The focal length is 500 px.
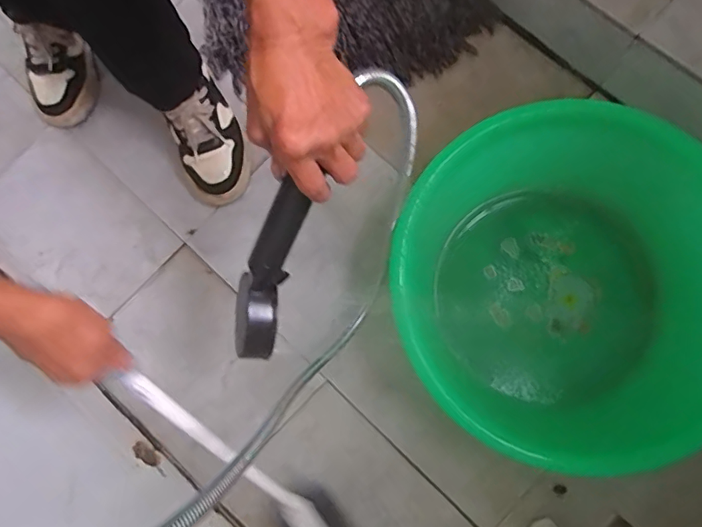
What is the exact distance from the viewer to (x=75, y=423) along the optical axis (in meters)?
0.600

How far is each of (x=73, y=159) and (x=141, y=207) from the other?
0.456 ft

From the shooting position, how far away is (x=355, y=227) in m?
0.753

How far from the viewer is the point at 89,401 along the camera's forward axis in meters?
0.673

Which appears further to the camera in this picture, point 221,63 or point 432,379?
point 221,63

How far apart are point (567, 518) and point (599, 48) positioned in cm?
66.9

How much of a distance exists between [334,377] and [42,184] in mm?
541

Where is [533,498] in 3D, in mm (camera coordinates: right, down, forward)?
(251, 324, 683)

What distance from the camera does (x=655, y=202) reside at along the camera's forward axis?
0.670m

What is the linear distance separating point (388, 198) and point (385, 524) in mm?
460

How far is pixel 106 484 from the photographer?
0.553 m

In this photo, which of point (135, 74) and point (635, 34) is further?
point (635, 34)

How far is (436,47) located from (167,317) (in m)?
0.584

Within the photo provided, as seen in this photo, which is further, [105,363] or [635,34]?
[635,34]

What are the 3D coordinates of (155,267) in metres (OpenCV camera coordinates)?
(-0.295, 0.006, 0.759)

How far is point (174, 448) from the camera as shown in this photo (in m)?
0.711

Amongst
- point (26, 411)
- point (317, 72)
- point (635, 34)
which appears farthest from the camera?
point (635, 34)

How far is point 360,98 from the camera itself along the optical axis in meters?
0.358

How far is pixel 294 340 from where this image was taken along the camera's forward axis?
2.445ft

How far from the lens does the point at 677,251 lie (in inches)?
26.20

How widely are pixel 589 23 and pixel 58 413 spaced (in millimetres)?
874

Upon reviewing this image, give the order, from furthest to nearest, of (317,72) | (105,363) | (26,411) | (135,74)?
1. (135,74)
2. (26,411)
3. (105,363)
4. (317,72)

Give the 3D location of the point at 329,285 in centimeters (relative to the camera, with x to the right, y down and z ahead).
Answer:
(-3.2, 3.2, 73.6)
